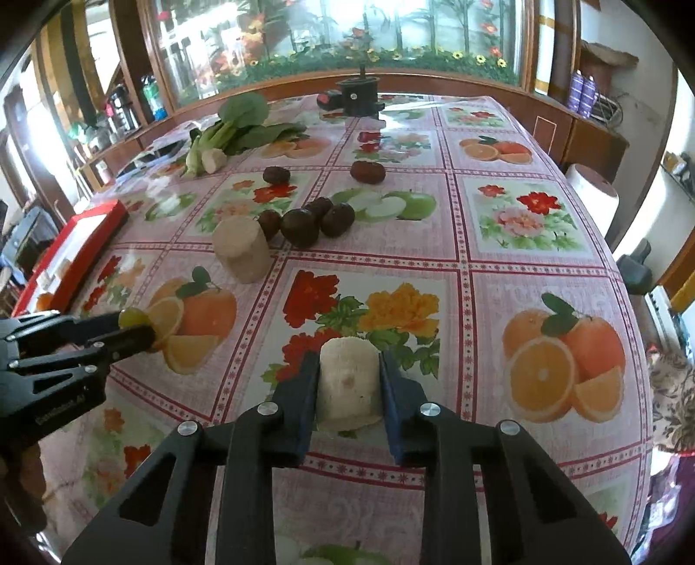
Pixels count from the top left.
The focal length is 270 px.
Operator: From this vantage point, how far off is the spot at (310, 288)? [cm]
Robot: approximately 16.3 cm
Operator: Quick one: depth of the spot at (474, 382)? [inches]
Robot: approximately 4.4 in
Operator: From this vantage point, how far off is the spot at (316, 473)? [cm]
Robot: approximately 10.0 cm
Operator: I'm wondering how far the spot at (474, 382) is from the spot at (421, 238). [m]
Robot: approximately 0.103 m
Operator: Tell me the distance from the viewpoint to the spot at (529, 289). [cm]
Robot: approximately 13.5 cm
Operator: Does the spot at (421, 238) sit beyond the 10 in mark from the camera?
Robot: nope
